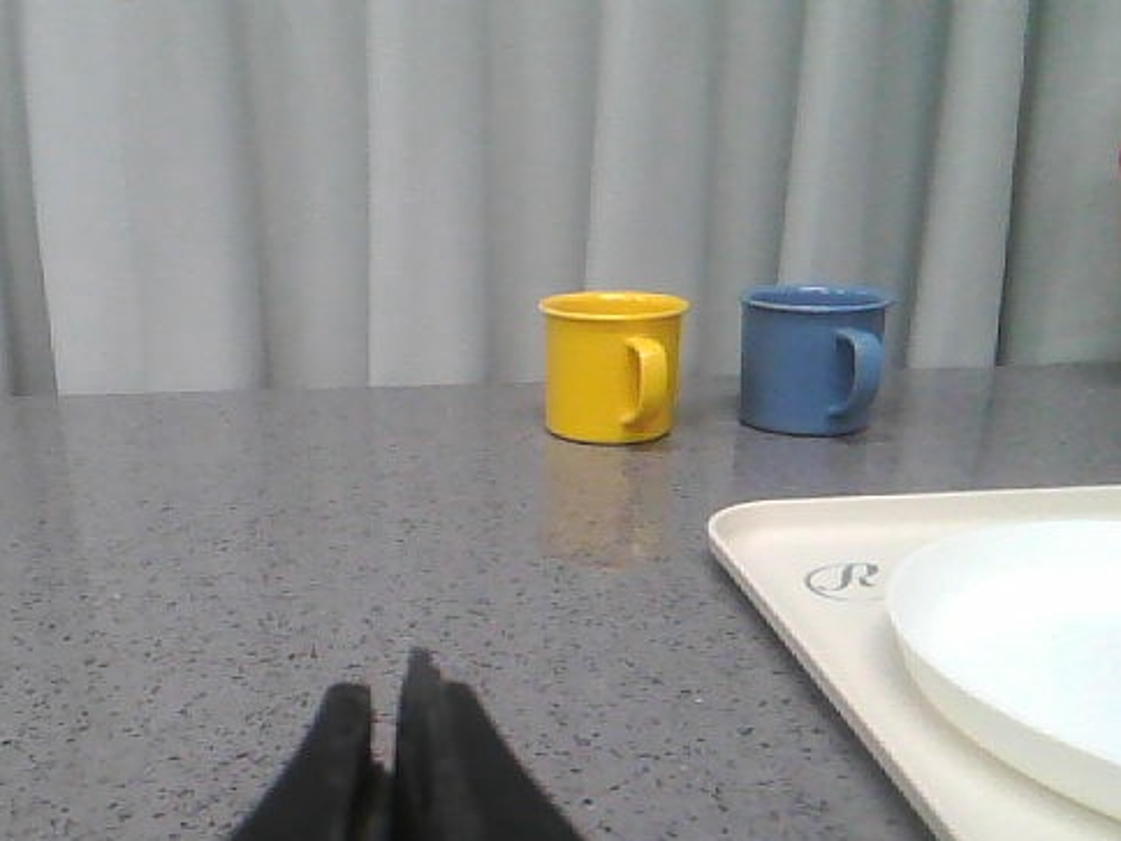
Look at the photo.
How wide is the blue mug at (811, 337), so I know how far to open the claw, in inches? 2.8
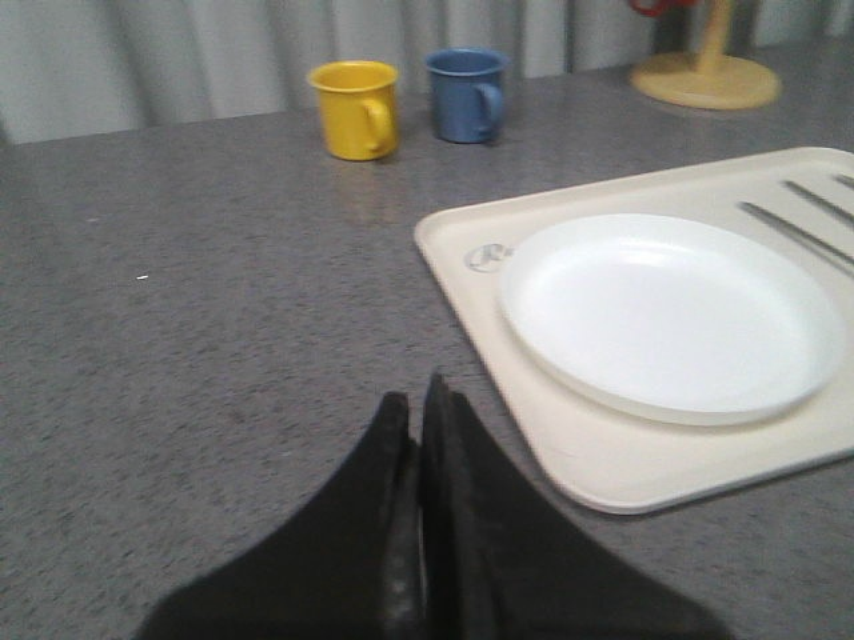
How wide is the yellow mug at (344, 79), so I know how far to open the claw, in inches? 2.5
